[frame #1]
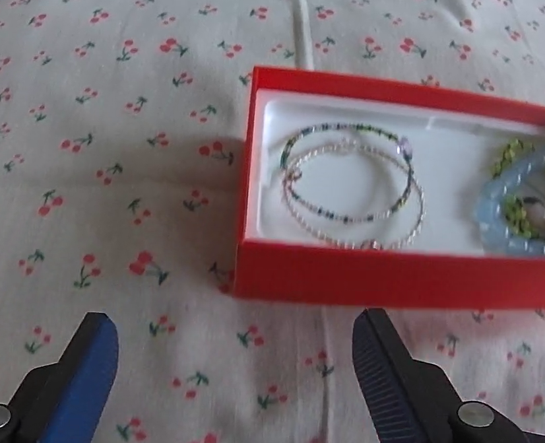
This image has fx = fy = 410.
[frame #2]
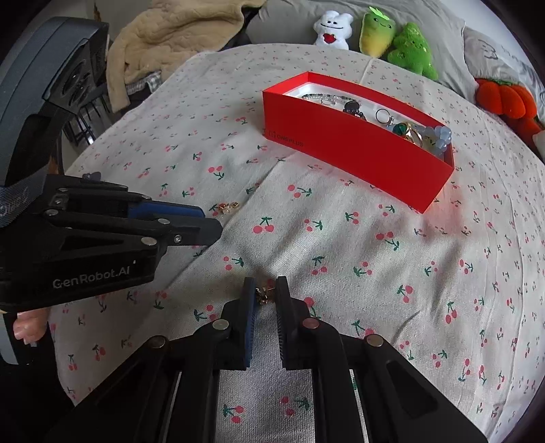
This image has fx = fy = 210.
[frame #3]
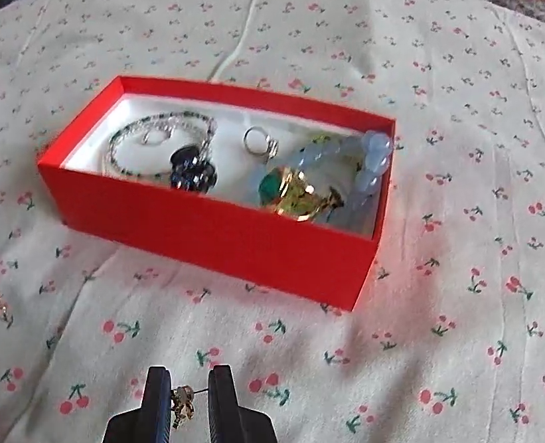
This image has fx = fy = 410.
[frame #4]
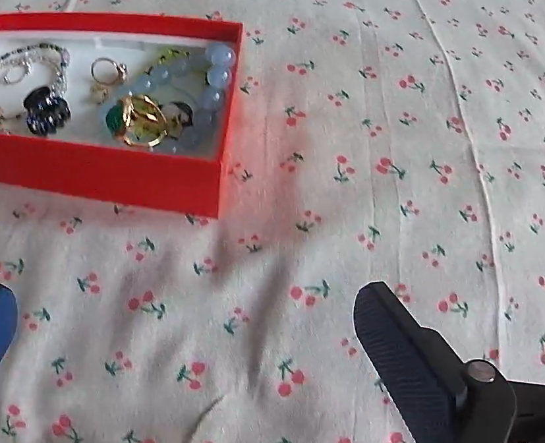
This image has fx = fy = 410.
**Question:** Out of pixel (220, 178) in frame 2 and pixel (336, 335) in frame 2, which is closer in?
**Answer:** pixel (336, 335) in frame 2

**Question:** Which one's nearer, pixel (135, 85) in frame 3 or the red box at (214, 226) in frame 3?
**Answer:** red box at (214, 226) in frame 3

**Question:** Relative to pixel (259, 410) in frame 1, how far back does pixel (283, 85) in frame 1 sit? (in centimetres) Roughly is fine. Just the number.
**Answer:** 3

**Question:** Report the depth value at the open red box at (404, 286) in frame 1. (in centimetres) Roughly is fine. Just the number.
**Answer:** 20

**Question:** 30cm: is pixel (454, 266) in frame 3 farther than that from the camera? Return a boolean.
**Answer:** False

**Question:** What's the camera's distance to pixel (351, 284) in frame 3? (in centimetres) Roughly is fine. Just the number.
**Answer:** 19

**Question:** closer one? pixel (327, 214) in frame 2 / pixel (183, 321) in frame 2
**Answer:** pixel (183, 321) in frame 2

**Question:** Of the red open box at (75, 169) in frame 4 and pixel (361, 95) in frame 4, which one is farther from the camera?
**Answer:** pixel (361, 95) in frame 4

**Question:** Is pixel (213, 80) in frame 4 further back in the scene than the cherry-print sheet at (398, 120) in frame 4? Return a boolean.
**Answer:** False

